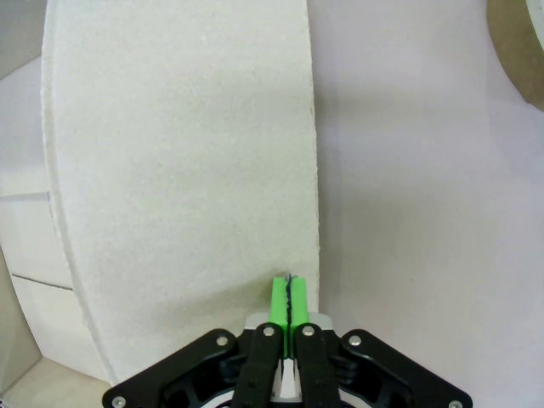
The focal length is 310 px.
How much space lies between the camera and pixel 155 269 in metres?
0.123

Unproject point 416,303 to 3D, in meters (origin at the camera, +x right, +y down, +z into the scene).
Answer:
(0.101, 0.065, 0.191)

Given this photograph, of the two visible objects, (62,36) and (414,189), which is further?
(414,189)

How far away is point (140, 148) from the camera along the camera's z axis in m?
0.110

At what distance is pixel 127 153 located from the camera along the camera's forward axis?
0.108 metres

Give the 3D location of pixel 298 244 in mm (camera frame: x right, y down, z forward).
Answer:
(13, 16, 148)

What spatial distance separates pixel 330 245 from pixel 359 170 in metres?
0.051

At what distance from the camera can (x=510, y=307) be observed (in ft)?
0.588

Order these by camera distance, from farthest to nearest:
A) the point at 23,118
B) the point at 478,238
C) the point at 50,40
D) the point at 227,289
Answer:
the point at 23,118 → the point at 478,238 → the point at 227,289 → the point at 50,40

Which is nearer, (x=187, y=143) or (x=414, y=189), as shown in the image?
(x=187, y=143)

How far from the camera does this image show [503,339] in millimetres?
186

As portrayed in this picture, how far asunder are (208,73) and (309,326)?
0.350 feet

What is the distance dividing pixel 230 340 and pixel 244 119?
8.8cm

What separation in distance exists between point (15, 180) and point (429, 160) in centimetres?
35.1

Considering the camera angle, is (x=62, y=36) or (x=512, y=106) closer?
(x=62, y=36)

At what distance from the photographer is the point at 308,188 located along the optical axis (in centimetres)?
14.4

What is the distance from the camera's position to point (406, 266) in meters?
0.186

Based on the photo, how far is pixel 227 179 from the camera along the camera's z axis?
12.8 cm

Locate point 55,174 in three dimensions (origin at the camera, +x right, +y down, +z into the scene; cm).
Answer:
(-8.4, -1.4, 9.6)

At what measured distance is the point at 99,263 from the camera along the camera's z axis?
0.362 ft

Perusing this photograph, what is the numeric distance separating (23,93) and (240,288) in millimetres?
264

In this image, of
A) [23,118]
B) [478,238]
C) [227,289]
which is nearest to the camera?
[227,289]

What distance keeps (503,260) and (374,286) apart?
10.2cm
